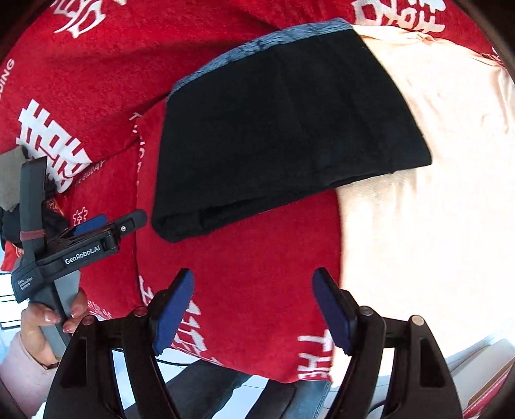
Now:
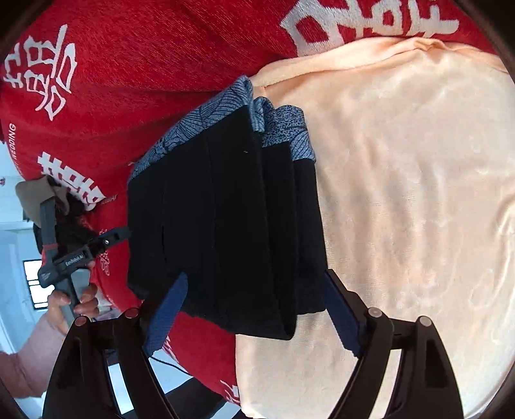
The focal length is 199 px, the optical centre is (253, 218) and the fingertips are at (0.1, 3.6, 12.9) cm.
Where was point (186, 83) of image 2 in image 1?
[264, 13]
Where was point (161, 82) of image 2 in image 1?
[246, 5]
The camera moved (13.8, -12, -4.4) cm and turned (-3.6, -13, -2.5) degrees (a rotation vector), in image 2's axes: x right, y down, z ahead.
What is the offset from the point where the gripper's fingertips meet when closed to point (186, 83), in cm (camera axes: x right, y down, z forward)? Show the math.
In image 1: (264, 13)
Lens distortion: too large to triangulate
Depth by eye ≈ 17.3 cm
Right of the camera ≈ -7.4 cm
Down from the camera ≈ -14.9 cm
Offset = (right, down, depth) - fingertips = (-7.4, -14.9, 17.3) - (0.1, 3.6, 12.9) = (-7.5, -18.5, 4.4) cm
Between the fingers? no
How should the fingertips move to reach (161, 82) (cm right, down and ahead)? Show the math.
In image 1: (246, 5)
Lens distortion: too large to triangulate
Depth by eye ≈ 16.5 cm
Right of the camera ≈ -10.2 cm
Down from the camera ≈ -15.1 cm
Offset = (right, down, depth) - fingertips = (-10.2, -15.1, 16.5) - (0.1, 3.6, 12.9) = (-10.3, -18.7, 3.6) cm
Between the fingers? no
